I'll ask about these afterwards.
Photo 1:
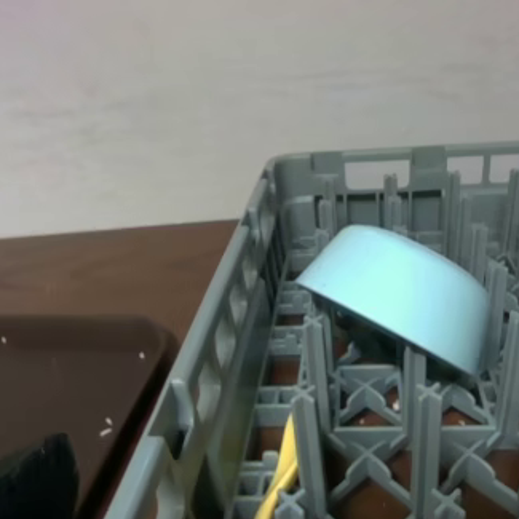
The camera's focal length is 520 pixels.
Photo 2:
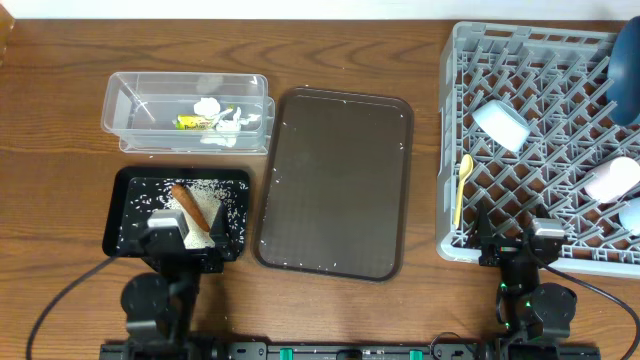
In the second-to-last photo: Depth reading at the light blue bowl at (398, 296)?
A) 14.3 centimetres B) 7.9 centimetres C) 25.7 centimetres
C
